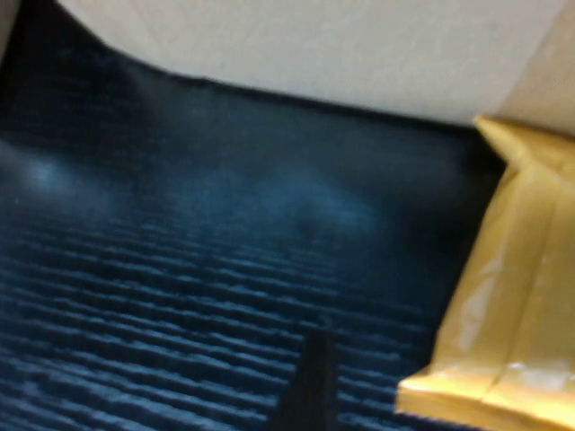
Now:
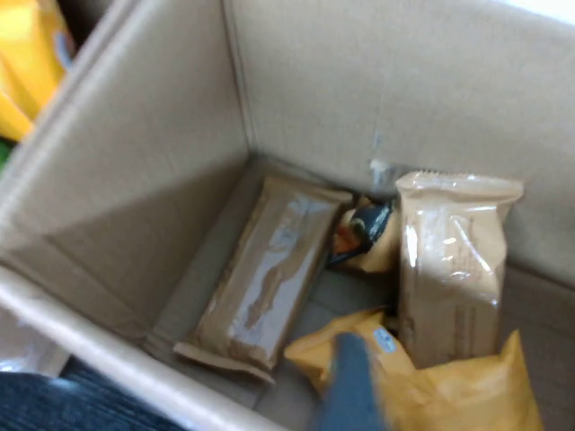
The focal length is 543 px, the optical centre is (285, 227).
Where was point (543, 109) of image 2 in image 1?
out of view
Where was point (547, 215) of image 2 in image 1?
out of view
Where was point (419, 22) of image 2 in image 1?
out of view
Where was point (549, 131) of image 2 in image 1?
out of view
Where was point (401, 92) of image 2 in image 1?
out of view
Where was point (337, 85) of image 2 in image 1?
out of view
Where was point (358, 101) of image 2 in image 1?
out of view
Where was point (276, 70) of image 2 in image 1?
out of view
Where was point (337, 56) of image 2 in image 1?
out of view
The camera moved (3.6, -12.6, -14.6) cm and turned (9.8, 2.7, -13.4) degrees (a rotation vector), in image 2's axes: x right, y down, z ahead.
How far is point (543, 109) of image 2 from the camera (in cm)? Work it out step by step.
In image 1: out of view, so can't triangulate
Depth by eye ≈ 24.2 cm
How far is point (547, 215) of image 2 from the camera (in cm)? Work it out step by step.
In image 1: out of view, so can't triangulate
Depth by eye ≈ 30.6 cm
